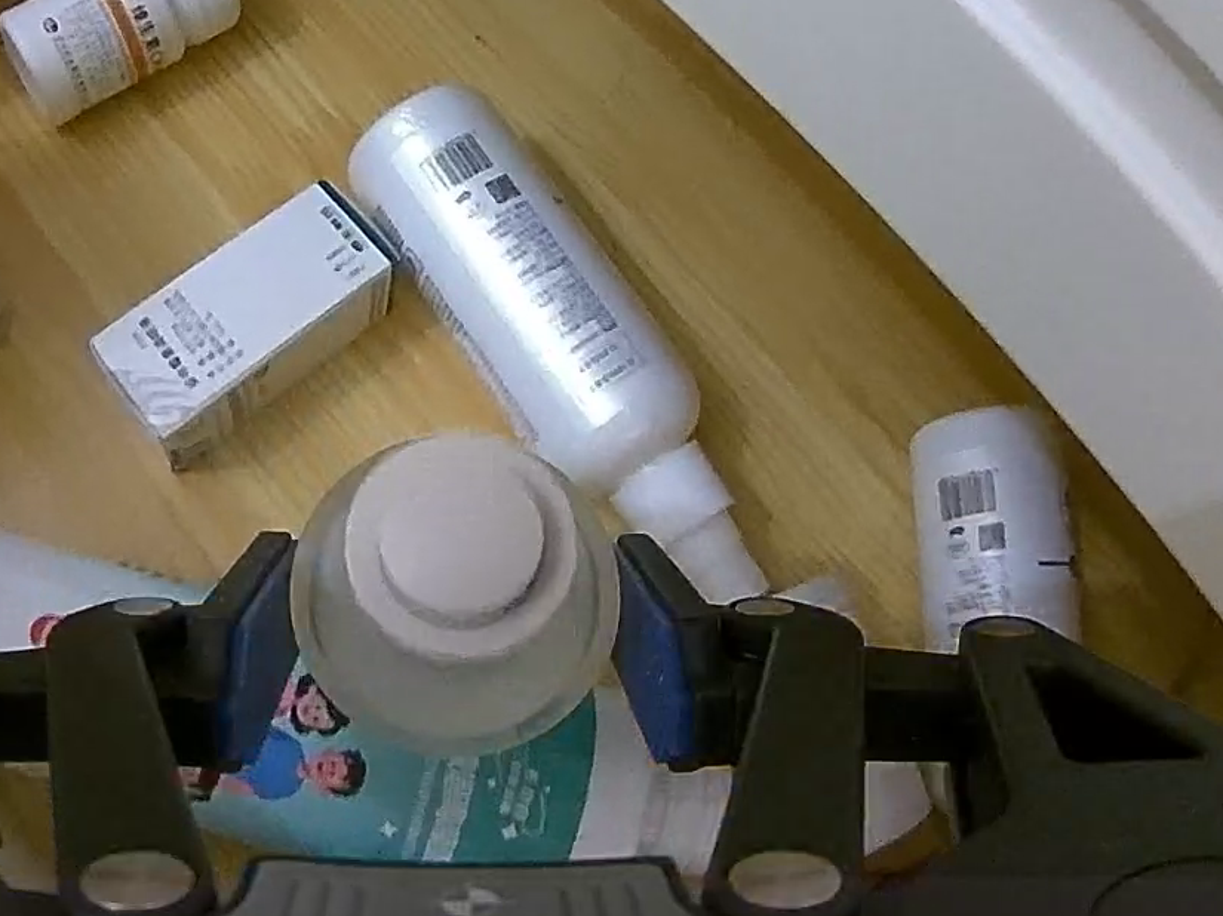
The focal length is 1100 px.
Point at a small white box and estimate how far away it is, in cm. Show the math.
Location: (242, 325)
Endpoints: (130, 410), (373, 227)
Size in pixels = √((373 − 130)² + (410 − 227)²) = 304 px
True size ≈ 6.5 cm
Distance from the camera = focal length × true size / size in pixels = 1100 × 6.5 / 304 = 23.5 cm
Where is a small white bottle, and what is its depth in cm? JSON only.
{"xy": [998, 518], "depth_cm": 21.8}
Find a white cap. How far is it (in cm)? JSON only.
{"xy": [449, 577], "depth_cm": 11.1}
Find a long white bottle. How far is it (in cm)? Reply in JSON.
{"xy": [524, 280], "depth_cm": 22.8}
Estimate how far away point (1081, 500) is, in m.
0.25
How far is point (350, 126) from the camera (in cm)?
27.9
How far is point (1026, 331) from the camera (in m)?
0.14
